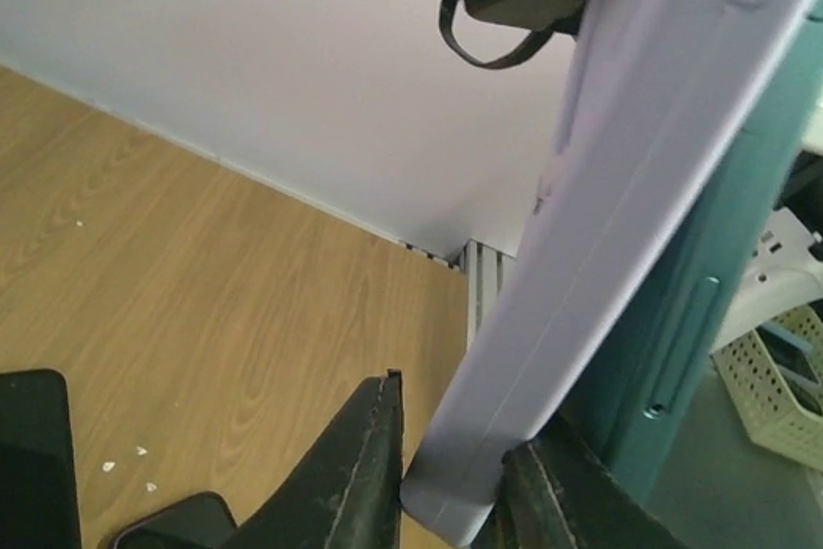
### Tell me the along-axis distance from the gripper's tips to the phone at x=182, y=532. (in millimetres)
189 millimetres

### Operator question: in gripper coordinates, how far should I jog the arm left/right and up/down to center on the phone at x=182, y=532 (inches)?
left by 6.6 inches, down by 11.6 inches

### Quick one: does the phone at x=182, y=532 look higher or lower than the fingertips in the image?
lower

